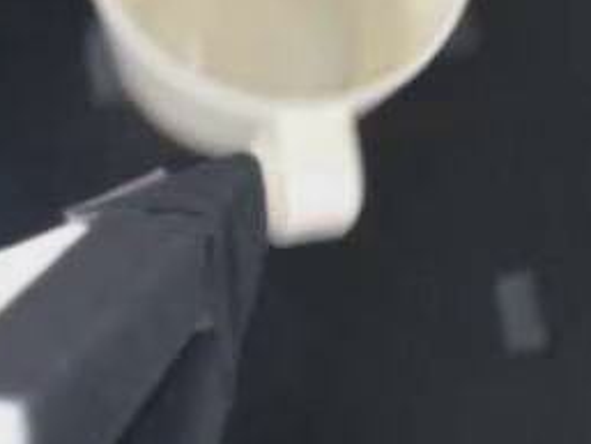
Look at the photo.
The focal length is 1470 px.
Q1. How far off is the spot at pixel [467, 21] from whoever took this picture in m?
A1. I'd say 0.380 m.

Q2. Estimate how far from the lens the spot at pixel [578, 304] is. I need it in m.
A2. It's about 0.371 m away.

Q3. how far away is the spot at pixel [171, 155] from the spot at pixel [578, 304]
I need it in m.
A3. ~0.109 m

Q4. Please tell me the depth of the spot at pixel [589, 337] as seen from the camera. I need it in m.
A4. That's 0.370 m.

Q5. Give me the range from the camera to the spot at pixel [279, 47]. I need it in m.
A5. The spot at pixel [279, 47] sits about 0.368 m away.

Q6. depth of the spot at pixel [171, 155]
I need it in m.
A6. Around 0.363 m.

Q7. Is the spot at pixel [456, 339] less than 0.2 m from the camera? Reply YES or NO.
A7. NO.

